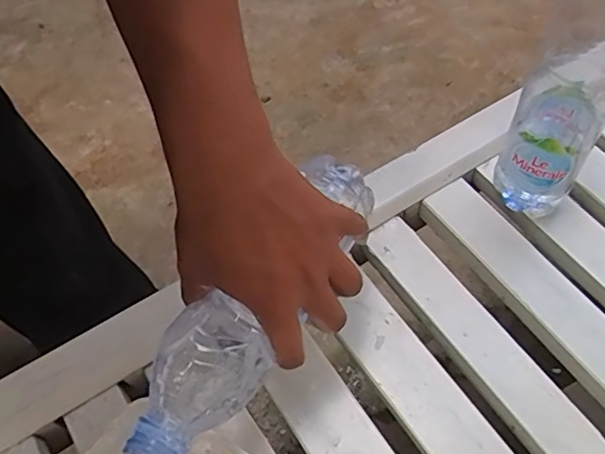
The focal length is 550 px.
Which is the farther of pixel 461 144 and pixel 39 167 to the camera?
pixel 39 167

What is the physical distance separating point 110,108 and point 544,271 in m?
0.979

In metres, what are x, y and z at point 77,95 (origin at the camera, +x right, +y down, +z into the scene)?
(-0.460, -0.271, 1.195)

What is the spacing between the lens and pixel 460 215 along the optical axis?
479 mm

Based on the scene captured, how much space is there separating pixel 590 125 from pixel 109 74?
104.6cm

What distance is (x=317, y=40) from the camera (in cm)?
127.0

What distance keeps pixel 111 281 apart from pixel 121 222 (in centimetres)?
33.3

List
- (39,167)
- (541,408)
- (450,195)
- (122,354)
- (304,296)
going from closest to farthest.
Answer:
1. (304,296)
2. (541,408)
3. (122,354)
4. (450,195)
5. (39,167)

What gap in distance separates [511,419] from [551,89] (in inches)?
10.43

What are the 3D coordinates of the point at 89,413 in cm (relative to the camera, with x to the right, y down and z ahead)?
(-15.1, 13.4, 41.0)

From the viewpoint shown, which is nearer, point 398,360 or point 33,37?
point 398,360

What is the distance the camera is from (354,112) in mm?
1115

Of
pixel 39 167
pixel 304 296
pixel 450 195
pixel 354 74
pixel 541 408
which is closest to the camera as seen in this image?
pixel 304 296

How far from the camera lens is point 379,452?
14.94 inches

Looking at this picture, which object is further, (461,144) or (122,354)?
(461,144)

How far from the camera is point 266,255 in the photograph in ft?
0.991

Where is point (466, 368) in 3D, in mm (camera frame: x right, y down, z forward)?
(127, 110, 415)

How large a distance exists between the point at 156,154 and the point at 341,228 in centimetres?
81.1

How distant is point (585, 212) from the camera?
0.482 m

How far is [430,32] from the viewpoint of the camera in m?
1.274

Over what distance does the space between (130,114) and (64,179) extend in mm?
501

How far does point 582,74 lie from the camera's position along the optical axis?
410 millimetres

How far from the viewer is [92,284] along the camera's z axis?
67.2 centimetres
